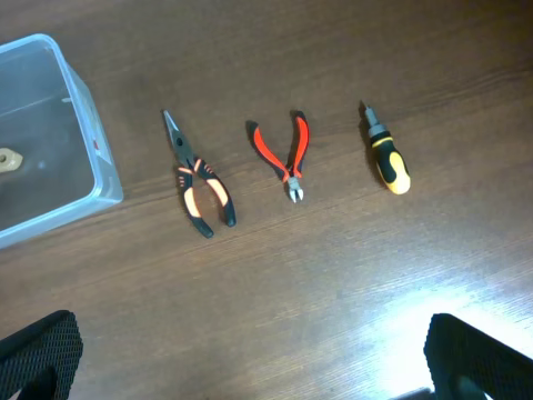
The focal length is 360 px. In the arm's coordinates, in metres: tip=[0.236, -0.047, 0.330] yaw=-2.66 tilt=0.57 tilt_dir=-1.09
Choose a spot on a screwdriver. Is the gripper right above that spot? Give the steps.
Screwdriver: at (392, 168)
Where the gripper would land: (252, 269)
Offset right in the image ≈ 0.163 m
Offset up in the image ≈ 0.120 m
Image right, in the arm's axes = (cos(yaw), sin(yaw)) = (cos(-2.66), sin(-2.66)) = (-0.886, -0.463)
Image up, in the arm's axes = (-sin(yaw), cos(yaw)) = (0.463, -0.886)
Move = offset right × image right + offset up × image up = 0.163 × (-0.886, -0.463) + 0.120 × (0.463, -0.886) = (-0.089, -0.182) m
New position = tip + move = (0.236, -0.047) + (-0.089, -0.182) = (0.147, -0.229) m
Length of the move = √((-0.089)² + (-0.182)²) = 0.203 m
Lined up (within 0.02 m)? 0.203 ≥ 0.02, so no
